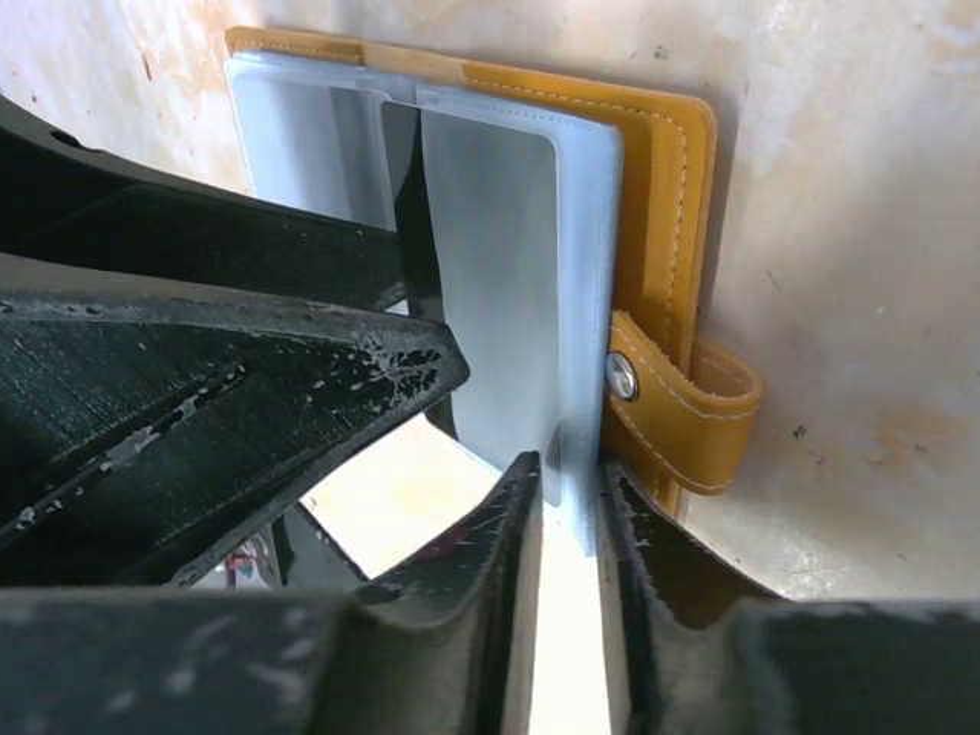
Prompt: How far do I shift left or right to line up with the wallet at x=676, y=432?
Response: It comes to 0.8 in to the right.

